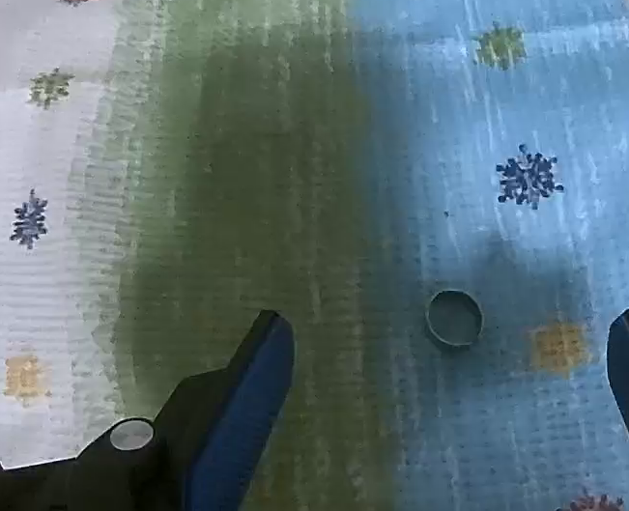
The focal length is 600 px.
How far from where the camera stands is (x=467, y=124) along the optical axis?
20.2cm

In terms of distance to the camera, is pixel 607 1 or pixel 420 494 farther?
pixel 607 1

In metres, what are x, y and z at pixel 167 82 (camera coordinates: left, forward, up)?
(0.061, 0.228, 0.067)

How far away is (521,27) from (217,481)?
19.8 centimetres

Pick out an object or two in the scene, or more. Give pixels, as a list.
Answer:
- dull grey metal band ring [454, 318]

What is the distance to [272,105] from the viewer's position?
0.218 meters

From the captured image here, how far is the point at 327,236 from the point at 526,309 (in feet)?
0.227

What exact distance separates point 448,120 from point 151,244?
115 mm

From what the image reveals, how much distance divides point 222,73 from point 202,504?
180 mm

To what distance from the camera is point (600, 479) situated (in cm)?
15.8

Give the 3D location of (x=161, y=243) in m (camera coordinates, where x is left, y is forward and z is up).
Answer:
(0.054, 0.205, 0.003)

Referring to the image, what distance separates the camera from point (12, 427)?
19.2 centimetres

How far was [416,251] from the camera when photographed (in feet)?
0.629

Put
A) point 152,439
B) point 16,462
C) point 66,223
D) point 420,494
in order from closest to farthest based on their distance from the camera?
point 152,439, point 420,494, point 16,462, point 66,223

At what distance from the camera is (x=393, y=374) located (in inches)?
7.09

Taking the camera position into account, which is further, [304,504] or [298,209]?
[298,209]

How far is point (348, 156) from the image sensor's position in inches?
8.14

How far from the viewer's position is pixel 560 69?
201mm
